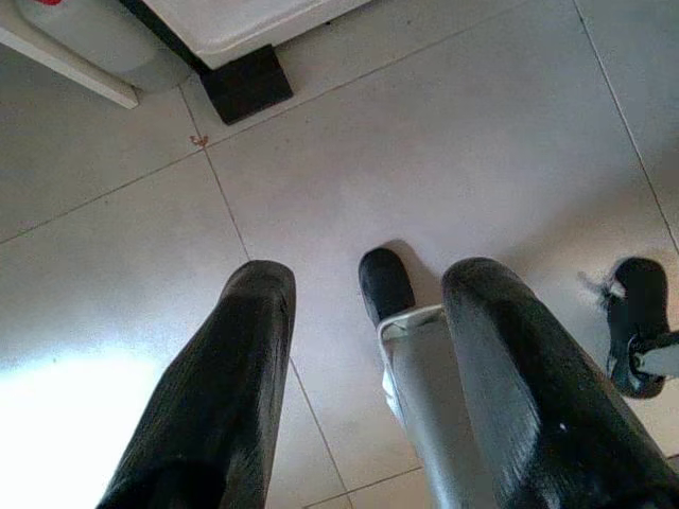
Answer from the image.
The point at 336,28 sits 63cm from the camera.
The camera depth at the point at 636,426 is 6cm.
The estimated depth of the point at 314,226 from the camera is 65cm.
